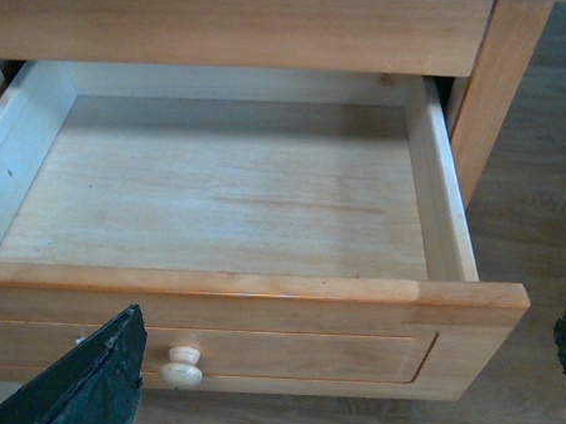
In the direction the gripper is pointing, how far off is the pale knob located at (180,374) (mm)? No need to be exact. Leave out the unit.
119
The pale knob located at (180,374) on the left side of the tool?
Yes
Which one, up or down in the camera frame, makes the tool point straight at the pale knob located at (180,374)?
down
